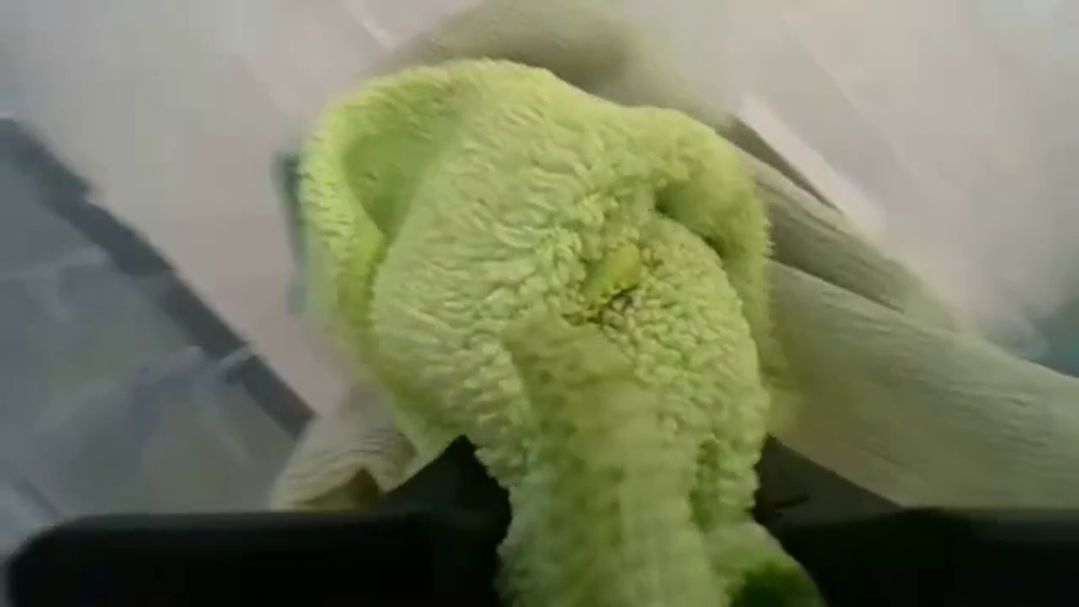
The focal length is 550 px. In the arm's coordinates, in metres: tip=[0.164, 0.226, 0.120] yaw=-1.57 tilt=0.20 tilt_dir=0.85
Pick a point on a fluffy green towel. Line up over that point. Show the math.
Fluffy green towel: pixel (533, 216)
Where the gripper would land: (599, 398)
Gap right in the picture ≈ -0.008 m
Gap up in the picture ≈ 0.038 m
Picture right, in the arm's axes = (cos(yaw), sin(yaw)) = (cos(-1.57), sin(-1.57)) = (0.001, -1.000)
Picture up, in the arm's axes = (-sin(yaw), cos(yaw)) = (1.000, 0.001)
Move = gap right × picture right + gap up × picture up = -0.008 × (0.001, -1.000) + 0.038 × (1.000, 0.001) = (0.038, 0.008) m
New position = tip + move = (0.164, 0.226) + (0.038, 0.008) = (0.202, 0.234) m
Distance to move = √(0.038² + 0.008²) = 0.039 m
Lined up before the move (within 0.02 m)? 0.039 ≥ 0.02, so no
